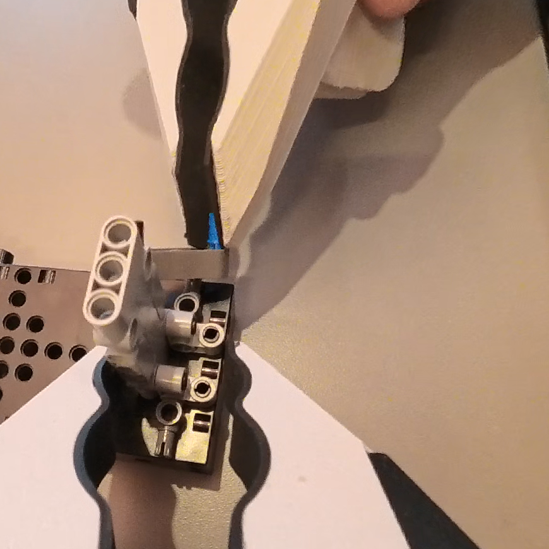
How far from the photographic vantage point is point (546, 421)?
0.558 ft

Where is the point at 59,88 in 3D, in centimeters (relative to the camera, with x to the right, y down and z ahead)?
(-9.2, -7.4, 22.3)

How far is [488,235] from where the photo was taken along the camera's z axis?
0.654 feet

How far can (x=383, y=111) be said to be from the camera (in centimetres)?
22.1

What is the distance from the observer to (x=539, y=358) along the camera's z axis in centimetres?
17.9

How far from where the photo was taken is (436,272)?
192 millimetres

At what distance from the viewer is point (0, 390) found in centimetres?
14.1

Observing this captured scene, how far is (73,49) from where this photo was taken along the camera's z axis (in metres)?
0.232

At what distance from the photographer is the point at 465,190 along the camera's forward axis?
207 millimetres

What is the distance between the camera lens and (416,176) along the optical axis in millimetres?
209

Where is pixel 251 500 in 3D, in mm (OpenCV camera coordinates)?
(-4, 38, 79)
